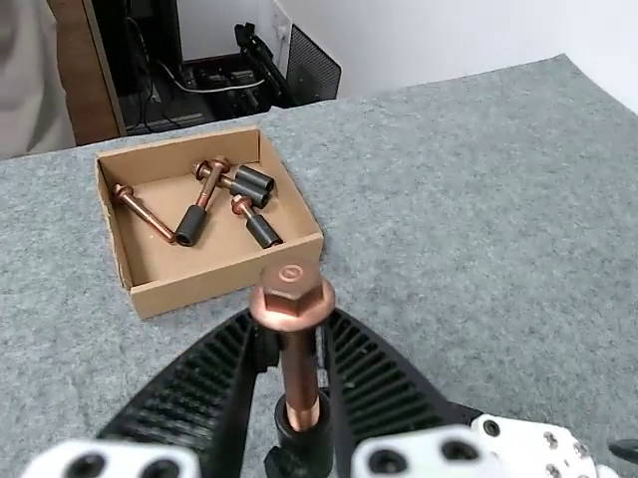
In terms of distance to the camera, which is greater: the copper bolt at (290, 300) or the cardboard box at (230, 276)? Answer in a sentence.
The cardboard box is further.
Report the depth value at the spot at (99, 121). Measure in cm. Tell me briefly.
Maybe 126.4 cm.
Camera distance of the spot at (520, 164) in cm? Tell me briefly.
Roughly 51.0 cm.
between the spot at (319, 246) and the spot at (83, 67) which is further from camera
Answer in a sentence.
The spot at (83, 67) sits farther back.
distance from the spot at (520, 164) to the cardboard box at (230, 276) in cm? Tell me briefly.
Just about 35.1 cm.
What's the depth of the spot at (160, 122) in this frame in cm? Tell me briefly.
Depth: 160.7 cm.
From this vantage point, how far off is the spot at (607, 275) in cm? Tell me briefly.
Approximately 40.8 cm.
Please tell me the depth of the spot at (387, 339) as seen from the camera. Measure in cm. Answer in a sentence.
I'd say 36.2 cm.
